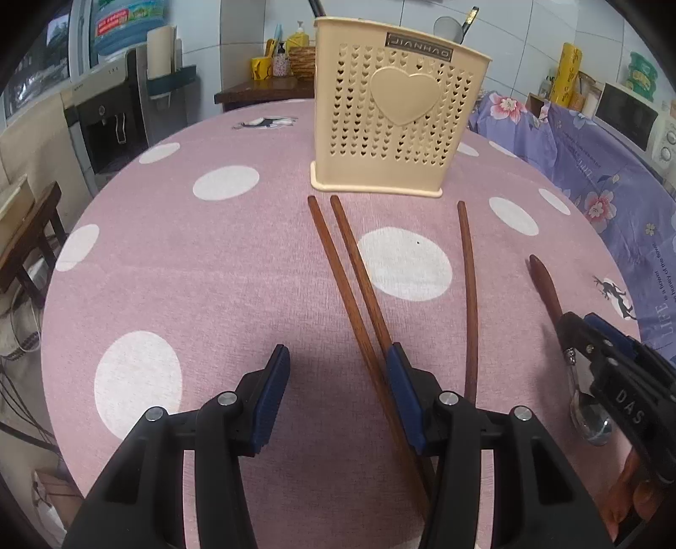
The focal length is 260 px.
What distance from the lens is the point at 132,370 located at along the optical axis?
111mm

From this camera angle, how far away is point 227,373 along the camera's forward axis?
12.1 cm

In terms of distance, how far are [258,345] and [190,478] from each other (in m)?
0.08

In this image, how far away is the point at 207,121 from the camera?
1.240ft

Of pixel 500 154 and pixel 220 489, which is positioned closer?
pixel 220 489

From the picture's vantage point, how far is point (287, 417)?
0.11 meters

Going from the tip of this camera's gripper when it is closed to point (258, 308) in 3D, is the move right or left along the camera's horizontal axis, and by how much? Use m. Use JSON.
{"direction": "left", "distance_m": 0.047}

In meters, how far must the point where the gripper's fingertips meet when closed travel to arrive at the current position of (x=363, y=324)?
0.02

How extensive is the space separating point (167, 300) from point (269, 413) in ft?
0.38

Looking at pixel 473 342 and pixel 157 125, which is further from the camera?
pixel 157 125

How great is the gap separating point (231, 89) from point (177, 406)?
0.94m

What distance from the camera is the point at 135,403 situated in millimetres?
99

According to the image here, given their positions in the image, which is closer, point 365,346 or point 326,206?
point 365,346

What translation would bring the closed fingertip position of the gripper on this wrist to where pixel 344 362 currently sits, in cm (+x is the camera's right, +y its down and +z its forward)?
(0.3, 0.7, 0.1)

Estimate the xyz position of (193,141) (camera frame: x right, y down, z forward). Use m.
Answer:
(-0.224, -0.219, 0.311)

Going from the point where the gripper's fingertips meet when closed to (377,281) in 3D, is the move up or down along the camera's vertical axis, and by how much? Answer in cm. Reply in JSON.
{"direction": "up", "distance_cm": 3.6}

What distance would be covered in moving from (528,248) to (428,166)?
0.13m

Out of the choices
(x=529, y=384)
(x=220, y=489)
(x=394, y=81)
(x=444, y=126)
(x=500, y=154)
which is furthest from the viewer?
(x=500, y=154)

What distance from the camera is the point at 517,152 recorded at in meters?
0.60

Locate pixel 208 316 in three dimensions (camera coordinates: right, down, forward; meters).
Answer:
(-0.077, 0.019, 0.140)

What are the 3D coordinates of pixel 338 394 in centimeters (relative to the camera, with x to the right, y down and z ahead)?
(0.0, 5.5, 12.0)

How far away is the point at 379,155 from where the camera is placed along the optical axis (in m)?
0.20

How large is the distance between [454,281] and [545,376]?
3.91 inches

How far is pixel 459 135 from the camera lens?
18.8 cm

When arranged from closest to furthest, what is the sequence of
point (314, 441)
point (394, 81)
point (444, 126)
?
point (314, 441), point (394, 81), point (444, 126)

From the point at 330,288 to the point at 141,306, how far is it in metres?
0.13

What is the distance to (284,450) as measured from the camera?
10.0cm
